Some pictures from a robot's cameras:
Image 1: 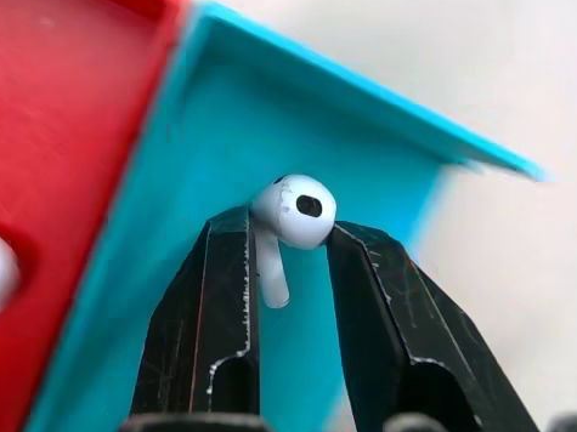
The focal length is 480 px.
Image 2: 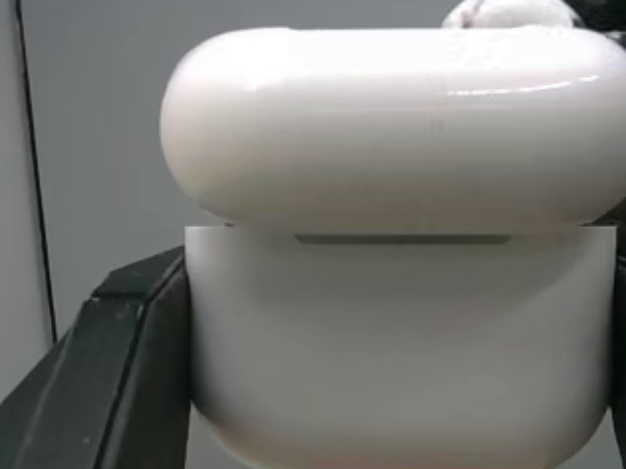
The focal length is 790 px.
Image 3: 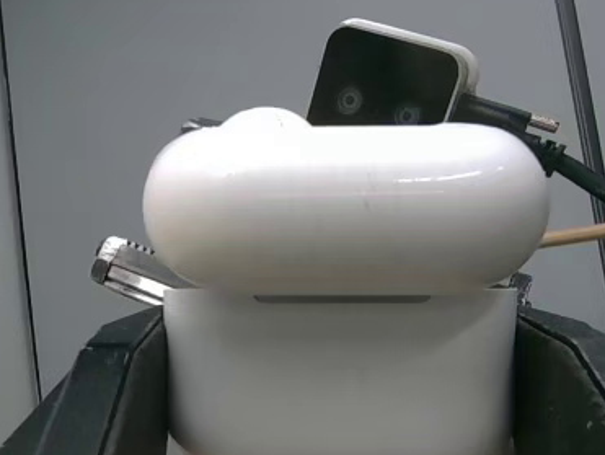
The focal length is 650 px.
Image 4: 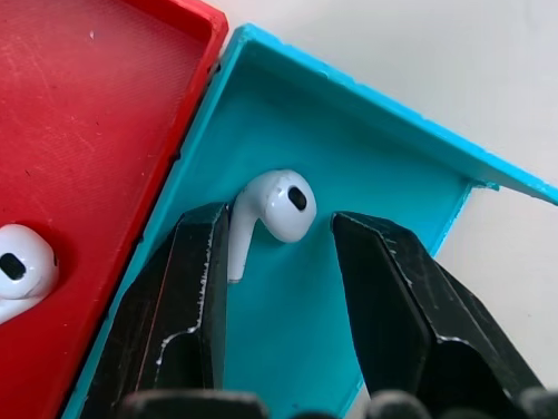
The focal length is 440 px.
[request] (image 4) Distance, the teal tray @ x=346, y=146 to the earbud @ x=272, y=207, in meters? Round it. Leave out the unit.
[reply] 0.03
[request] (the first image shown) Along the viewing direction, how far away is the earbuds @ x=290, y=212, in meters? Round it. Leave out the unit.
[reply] 0.09
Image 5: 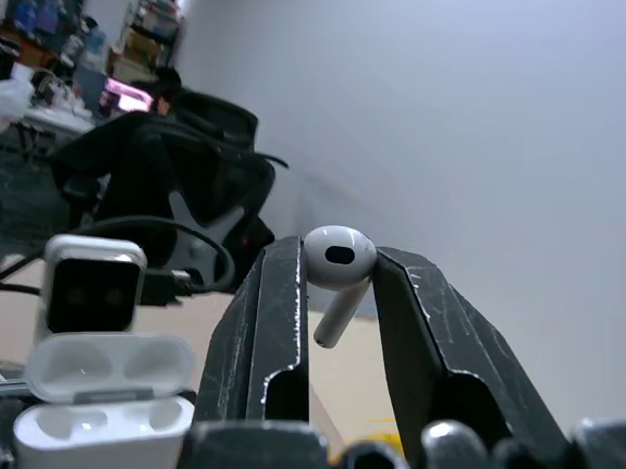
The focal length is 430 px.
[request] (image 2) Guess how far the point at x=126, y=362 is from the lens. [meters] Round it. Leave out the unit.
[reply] 0.07
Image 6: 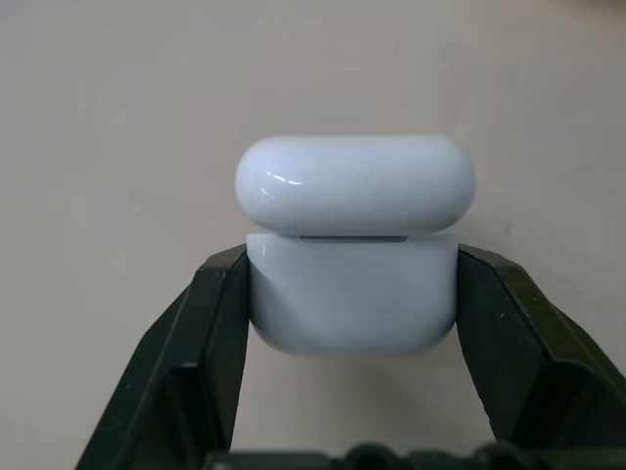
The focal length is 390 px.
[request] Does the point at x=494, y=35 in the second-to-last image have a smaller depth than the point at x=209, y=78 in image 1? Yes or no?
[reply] no
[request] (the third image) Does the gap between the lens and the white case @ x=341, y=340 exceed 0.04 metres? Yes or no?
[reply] yes
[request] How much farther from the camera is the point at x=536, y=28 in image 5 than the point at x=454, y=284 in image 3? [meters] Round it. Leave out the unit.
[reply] 0.76
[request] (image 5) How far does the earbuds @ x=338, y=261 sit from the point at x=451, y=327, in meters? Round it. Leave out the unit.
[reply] 0.03
